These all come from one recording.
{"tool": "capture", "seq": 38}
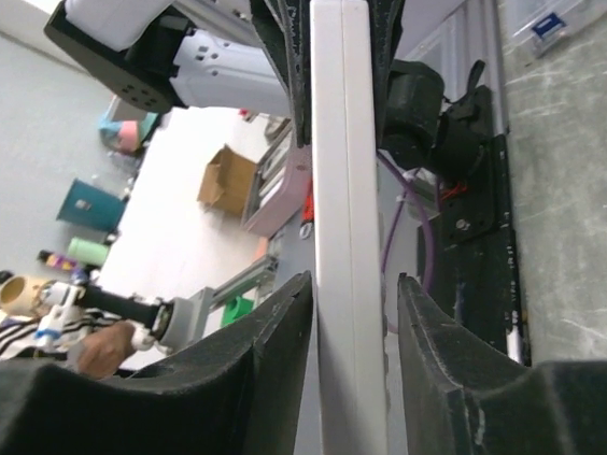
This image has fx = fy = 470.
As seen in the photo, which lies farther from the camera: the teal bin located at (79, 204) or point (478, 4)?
The teal bin located at (79, 204) is farther.
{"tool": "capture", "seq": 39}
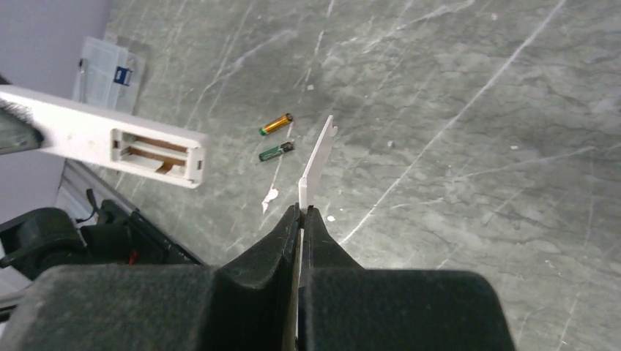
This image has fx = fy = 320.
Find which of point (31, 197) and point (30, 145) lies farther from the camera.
Point (31, 197).
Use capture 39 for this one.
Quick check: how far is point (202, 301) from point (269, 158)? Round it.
About 1 ft apart.
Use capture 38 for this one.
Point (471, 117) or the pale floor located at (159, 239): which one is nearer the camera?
point (471, 117)
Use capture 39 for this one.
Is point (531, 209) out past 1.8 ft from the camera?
no
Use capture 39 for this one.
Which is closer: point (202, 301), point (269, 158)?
That would be point (202, 301).
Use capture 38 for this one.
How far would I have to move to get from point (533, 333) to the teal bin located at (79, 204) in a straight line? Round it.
Just about 9 ft.
